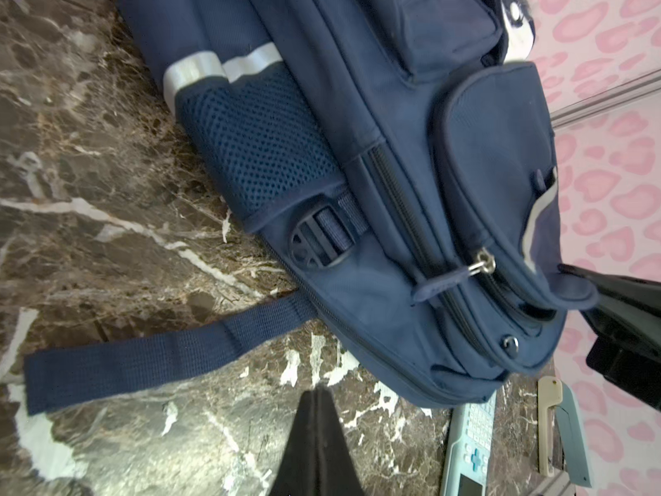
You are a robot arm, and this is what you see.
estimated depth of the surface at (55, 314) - 4.8 inches
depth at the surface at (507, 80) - 7.9 inches
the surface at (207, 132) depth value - 5.1 inches
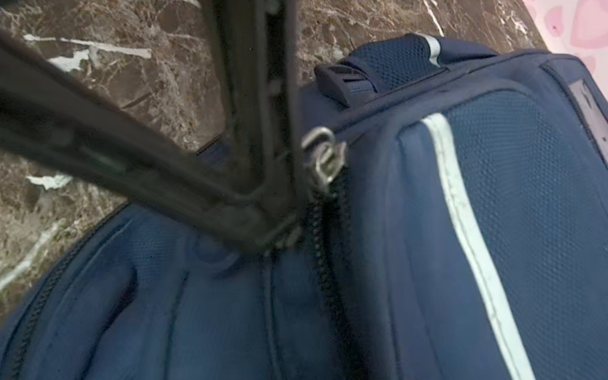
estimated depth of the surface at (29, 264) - 8.4 inches
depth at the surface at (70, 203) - 8.9 inches
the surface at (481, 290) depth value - 4.9 inches
